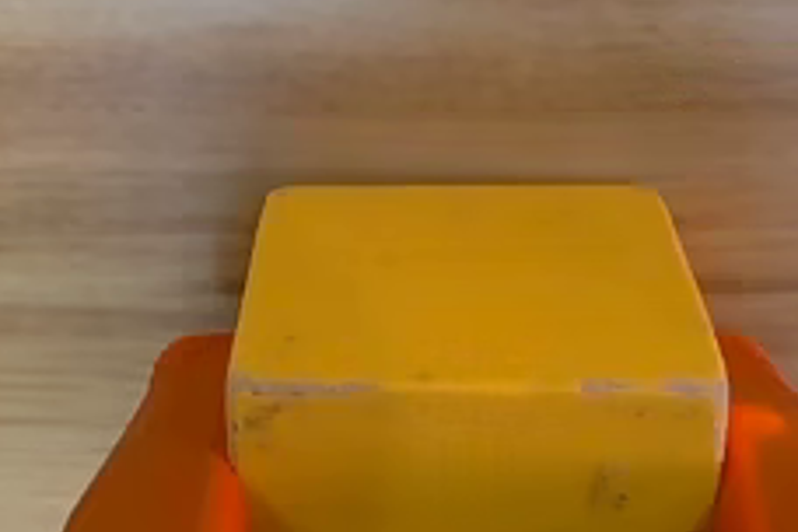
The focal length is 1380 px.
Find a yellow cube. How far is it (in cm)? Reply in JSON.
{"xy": [481, 376], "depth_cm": 11.2}
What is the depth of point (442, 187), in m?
0.143
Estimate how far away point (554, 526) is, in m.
0.116
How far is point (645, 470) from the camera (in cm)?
11.4
